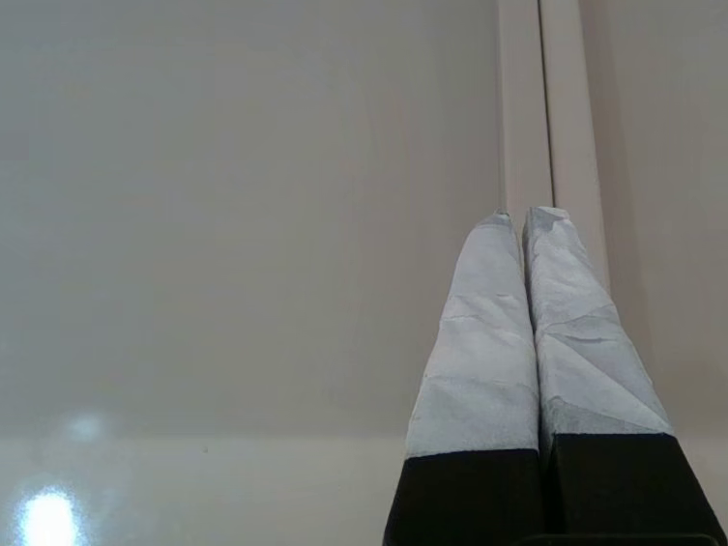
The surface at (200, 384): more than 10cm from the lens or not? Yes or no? yes
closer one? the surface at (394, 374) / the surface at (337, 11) the surface at (394, 374)
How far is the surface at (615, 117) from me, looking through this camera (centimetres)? 17.5cm
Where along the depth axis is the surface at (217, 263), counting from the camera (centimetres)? 17.9cm
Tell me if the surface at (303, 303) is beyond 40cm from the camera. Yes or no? no
